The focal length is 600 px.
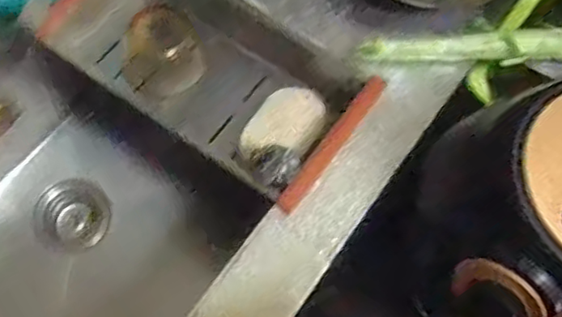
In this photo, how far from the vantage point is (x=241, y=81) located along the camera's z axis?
0.78m

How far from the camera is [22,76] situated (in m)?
0.79

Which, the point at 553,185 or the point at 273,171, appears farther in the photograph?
the point at 273,171

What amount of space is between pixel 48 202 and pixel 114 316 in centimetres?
18.7

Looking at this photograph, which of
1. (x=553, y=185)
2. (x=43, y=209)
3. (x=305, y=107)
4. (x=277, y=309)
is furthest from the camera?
(x=43, y=209)

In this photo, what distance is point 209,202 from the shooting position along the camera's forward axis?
2.856 ft

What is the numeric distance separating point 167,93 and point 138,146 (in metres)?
0.13

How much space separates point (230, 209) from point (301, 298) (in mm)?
272

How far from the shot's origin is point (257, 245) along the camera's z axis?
630 mm

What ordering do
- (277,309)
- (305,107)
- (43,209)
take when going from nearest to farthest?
1. (277,309)
2. (305,107)
3. (43,209)

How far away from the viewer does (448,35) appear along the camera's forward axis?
764 millimetres

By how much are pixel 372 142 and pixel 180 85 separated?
0.25 m

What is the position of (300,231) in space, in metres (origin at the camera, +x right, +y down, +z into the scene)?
(0.018, 0.077, 0.647)

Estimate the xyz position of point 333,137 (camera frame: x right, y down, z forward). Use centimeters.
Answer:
(5.8, -2.4, 72.1)

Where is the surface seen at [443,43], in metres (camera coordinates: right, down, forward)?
(0.190, -0.137, 0.759)

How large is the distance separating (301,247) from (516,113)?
25.8 centimetres

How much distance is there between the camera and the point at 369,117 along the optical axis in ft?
2.39

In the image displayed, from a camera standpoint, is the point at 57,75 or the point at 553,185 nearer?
the point at 553,185

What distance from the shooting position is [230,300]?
61.1cm

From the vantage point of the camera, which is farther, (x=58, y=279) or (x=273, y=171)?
(x=58, y=279)

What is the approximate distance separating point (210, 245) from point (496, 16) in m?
0.47

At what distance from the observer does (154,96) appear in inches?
30.05

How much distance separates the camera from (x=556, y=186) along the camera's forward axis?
1.799ft
